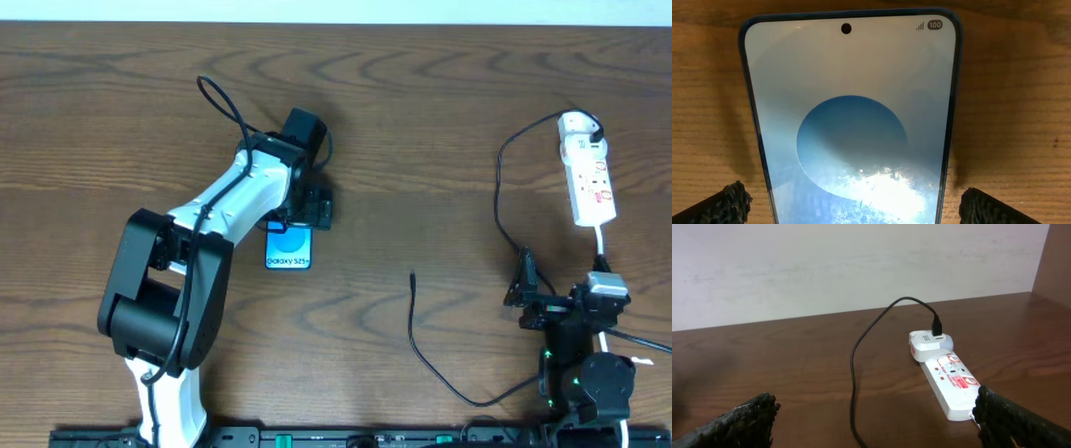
> State the gripper-frame displacement from the fingertips to the phone at pixel (850, 121). Answer in m. Format: JSON Use signs: + is right and down and forward.
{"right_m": 0.000, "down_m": -0.034, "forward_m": 0.006}
